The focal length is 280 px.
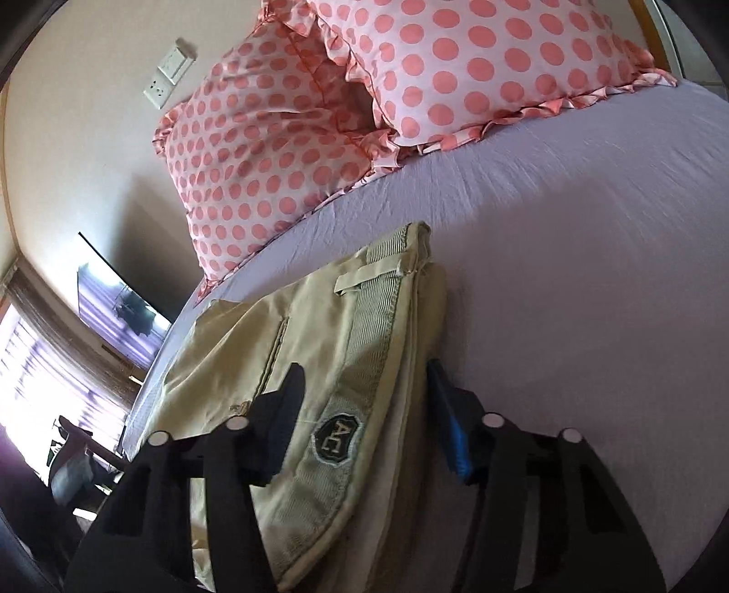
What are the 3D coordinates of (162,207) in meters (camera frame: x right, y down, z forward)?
(-0.620, -0.274, 0.664)

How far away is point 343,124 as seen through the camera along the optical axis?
410mm

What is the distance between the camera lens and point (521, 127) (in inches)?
8.62

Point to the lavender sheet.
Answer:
(569, 273)

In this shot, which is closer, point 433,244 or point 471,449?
point 471,449

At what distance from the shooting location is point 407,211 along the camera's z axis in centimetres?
23.6

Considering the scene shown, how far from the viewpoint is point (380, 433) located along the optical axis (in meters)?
0.096

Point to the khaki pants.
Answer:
(318, 373)

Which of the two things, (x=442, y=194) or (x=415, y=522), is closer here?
(x=415, y=522)

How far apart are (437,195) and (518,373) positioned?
0.557 ft

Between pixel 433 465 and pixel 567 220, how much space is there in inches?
5.60

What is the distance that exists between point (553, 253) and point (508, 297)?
1.40 inches

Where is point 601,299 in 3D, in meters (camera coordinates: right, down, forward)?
(0.101, 0.001, 0.089)

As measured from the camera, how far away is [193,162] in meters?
0.438

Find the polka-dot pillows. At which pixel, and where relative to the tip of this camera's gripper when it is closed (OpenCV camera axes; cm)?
(318, 127), offset (-7.8, -31.4, 26.9)

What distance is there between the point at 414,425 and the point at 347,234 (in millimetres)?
209

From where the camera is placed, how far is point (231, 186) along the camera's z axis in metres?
0.420

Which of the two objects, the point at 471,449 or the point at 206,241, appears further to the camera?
the point at 206,241

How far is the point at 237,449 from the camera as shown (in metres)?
0.066

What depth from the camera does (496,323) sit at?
118 millimetres
